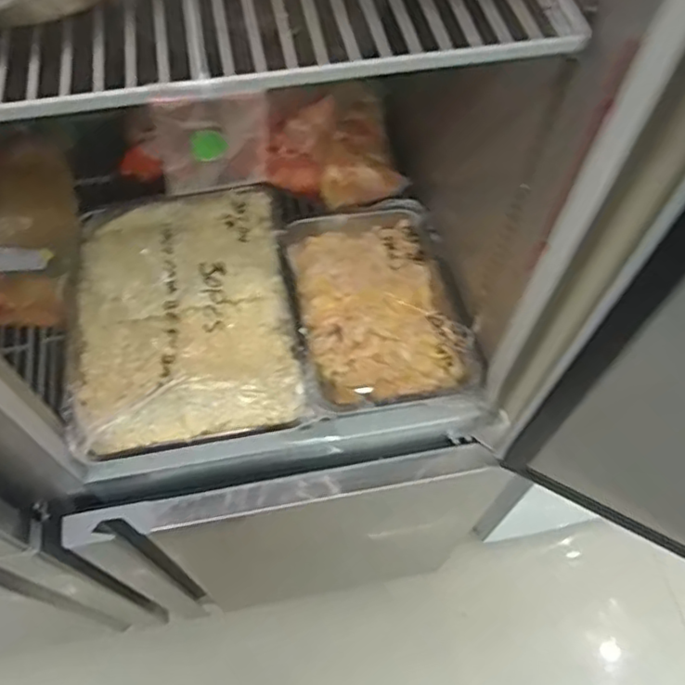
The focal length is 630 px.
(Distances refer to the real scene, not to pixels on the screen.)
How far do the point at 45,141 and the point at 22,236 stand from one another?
0.18 metres

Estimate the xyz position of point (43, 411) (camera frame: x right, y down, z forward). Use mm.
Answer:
(-349, 81, 722)

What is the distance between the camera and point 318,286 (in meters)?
0.82

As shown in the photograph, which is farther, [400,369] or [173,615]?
[173,615]

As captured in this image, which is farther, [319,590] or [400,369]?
[319,590]

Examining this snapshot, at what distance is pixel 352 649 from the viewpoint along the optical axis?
1.42 meters

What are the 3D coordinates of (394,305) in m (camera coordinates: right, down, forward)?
(0.068, -0.047, 0.813)

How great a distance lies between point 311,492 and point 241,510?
3.54 inches

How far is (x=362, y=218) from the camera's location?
0.88m

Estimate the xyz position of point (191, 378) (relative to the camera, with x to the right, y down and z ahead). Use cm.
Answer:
(-17.3, 4.1, 71.5)

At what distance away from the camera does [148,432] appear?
69.6 cm

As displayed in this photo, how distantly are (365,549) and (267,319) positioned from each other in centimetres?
90.1

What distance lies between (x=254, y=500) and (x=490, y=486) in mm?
807

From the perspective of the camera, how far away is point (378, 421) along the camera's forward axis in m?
0.76

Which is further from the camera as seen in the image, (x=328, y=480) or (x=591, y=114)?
(x=328, y=480)

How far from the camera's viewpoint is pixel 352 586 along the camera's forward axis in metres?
1.47

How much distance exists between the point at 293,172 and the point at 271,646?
106.1 cm

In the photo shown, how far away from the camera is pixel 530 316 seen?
0.61 m

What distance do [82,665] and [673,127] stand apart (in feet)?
4.78

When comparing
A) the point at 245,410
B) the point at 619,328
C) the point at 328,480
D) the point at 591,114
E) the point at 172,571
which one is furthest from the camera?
the point at 172,571

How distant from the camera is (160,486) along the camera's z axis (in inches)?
30.64

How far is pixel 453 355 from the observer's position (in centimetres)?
75.2

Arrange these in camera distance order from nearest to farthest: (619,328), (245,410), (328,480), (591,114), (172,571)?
(591,114), (619,328), (245,410), (328,480), (172,571)
